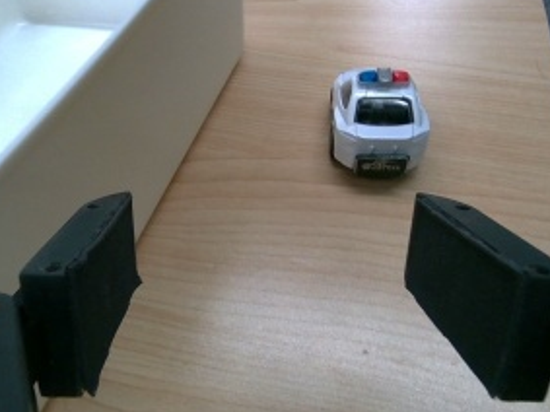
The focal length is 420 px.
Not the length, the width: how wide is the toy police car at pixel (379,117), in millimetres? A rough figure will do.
About 39mm

